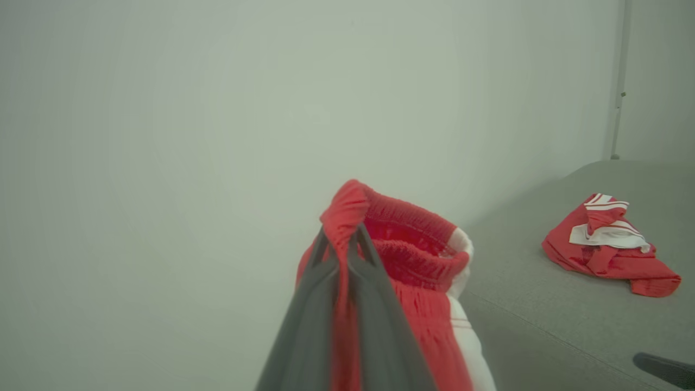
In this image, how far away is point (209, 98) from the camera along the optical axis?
17.51 inches

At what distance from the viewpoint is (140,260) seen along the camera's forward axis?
45.1 centimetres

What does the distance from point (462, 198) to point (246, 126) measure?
0.709 meters

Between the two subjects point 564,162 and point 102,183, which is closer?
point 102,183

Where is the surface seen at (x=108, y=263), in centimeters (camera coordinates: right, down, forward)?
(-40.4, 9.1, 42.7)

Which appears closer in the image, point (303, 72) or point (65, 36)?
point (65, 36)

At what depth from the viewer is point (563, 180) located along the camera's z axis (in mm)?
1055

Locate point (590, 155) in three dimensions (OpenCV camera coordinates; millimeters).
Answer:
(1336, -301, 1407)

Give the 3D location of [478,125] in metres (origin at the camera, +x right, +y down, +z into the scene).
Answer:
(0.407, -0.262, 0.820)

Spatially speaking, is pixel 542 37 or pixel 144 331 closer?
pixel 144 331

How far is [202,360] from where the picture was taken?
0.555m

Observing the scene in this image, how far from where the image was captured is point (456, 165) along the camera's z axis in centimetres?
82.6

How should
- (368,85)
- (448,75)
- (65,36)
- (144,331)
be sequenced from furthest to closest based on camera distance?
(448,75) > (368,85) > (144,331) > (65,36)

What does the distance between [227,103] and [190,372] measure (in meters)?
0.559

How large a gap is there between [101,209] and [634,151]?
6.809ft

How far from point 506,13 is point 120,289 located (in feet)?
3.795

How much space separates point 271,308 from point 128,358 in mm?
279

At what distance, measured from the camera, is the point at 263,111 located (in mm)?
497

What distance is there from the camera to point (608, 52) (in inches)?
46.26

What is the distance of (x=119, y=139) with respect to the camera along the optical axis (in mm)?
396

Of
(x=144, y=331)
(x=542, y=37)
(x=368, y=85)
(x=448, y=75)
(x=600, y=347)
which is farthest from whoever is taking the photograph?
(x=542, y=37)

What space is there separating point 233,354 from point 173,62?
1.957ft

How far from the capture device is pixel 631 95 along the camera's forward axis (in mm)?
1207
